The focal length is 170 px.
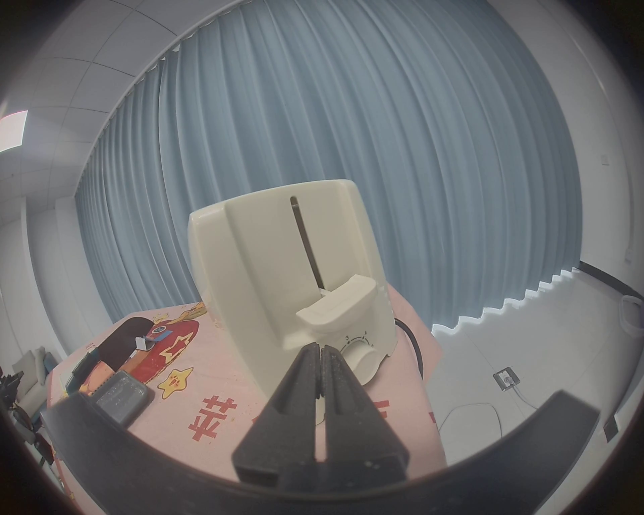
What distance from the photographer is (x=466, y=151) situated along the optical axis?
668 mm

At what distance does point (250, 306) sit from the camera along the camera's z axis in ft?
0.258

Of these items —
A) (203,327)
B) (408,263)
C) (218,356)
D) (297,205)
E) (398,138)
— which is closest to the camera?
(297,205)

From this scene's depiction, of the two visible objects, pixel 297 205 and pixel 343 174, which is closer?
pixel 297 205

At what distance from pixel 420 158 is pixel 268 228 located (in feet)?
3.131

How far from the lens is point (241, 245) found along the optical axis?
77 millimetres

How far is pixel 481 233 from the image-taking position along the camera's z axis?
762 mm

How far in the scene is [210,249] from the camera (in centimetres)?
7.0

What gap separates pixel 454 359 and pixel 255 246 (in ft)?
3.793

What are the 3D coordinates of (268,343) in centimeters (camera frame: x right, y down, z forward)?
(-2.7, 4.5, 8.3)

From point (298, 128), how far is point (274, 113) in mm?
169

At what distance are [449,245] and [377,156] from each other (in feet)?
1.991

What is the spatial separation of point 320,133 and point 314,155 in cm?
12.0

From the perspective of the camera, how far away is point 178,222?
3.074ft

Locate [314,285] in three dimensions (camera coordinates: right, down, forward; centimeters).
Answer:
(-0.4, 1.7, 10.4)

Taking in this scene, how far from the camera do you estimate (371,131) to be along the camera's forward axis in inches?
28.34

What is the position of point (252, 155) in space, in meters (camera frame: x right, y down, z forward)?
(-0.364, -0.539, 0.807)

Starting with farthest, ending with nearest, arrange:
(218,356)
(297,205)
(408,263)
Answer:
(408,263), (218,356), (297,205)

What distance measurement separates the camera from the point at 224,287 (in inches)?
2.90

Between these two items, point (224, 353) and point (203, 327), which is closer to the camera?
point (224, 353)

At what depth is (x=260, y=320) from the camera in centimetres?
8.1

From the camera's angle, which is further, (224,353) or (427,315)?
(427,315)
